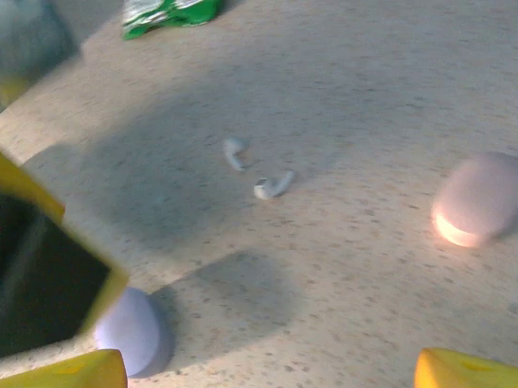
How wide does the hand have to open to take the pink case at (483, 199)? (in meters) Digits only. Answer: 0.043
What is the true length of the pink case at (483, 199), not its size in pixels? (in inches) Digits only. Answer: 2.5
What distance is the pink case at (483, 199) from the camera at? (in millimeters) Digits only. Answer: 208
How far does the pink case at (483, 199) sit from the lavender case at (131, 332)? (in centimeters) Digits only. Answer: 22.0
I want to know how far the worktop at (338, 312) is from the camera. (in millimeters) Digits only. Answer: 224
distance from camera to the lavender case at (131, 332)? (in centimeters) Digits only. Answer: 22.4
